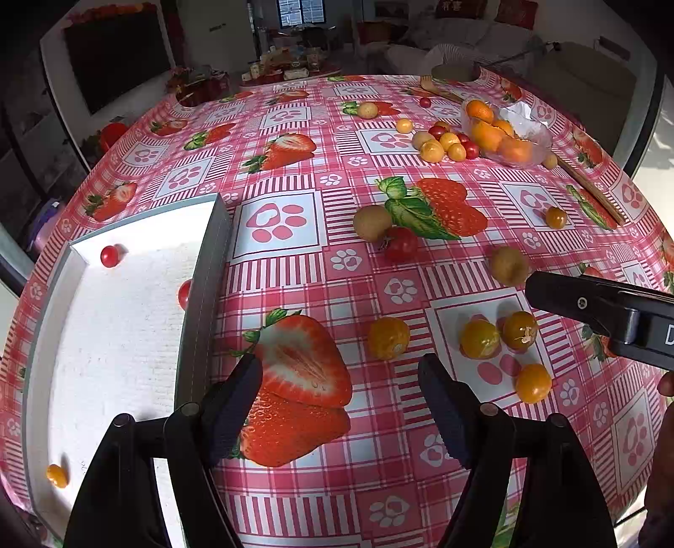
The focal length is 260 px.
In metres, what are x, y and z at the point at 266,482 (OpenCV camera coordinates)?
(-0.036, 0.097, 0.100)

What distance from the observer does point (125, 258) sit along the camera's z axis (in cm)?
18.5

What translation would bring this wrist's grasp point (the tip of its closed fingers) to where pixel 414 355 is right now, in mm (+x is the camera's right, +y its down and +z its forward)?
(41, 1, 3)

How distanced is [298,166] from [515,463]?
29.2 cm

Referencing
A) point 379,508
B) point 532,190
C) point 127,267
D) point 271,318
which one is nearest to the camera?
point 379,508

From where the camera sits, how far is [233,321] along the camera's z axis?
0.487 ft

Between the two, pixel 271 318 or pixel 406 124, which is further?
pixel 406 124

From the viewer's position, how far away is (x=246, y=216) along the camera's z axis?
20.0cm

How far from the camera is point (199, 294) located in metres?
0.130

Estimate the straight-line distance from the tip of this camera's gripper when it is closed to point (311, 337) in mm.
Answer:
21

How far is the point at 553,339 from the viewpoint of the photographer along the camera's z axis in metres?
0.128

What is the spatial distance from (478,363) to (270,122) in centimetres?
38.5

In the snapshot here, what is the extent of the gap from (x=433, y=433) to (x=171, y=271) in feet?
0.677

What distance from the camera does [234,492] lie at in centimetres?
9.5

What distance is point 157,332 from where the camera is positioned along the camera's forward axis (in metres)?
0.143

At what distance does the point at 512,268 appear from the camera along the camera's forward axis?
13.7 centimetres

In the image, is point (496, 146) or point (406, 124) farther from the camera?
point (406, 124)

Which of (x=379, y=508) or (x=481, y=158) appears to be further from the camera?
(x=481, y=158)

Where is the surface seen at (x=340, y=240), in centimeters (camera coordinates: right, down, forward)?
(0.0, -3.4, 18.0)

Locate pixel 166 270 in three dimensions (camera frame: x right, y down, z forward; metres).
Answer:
(-0.137, -0.014, 0.172)

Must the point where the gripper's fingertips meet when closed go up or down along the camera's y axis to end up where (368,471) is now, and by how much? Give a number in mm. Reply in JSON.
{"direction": "down", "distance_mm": 54}

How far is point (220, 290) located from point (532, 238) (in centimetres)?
24.7

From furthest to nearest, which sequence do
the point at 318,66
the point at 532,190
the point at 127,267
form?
the point at 318,66 > the point at 532,190 > the point at 127,267

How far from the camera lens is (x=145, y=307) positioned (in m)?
0.154

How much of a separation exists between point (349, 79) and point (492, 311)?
1.874ft

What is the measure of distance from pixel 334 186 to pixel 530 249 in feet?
0.576

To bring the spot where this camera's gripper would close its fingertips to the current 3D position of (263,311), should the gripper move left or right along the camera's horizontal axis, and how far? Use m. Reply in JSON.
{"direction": "left", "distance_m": 0.046}
